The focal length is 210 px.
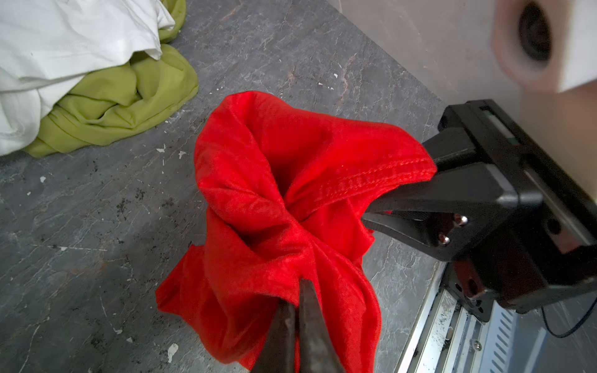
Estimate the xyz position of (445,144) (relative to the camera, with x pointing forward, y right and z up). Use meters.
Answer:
(0.115, 0.081, 0.017)

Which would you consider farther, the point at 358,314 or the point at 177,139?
the point at 177,139

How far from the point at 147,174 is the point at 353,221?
0.834ft

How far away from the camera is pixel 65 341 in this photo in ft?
0.591

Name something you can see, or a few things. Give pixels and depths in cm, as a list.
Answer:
- stitched hem (372, 176): 10.4 cm

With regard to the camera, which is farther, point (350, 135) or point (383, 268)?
point (383, 268)

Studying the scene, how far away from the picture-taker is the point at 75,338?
0.183 metres

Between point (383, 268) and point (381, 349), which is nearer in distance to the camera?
point (381, 349)

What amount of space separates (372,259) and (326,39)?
430 mm

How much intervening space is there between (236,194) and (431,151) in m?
0.107

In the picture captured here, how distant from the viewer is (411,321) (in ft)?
0.865

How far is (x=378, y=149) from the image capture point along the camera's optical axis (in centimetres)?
10.8

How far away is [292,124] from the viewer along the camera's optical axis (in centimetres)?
12.2

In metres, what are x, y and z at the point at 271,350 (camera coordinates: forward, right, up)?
(0.058, -0.007, -0.045)

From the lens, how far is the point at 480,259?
0.386ft

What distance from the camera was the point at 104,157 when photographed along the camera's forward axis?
247 mm

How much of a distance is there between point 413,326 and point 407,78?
18.16 inches

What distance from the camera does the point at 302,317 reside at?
0.071 m
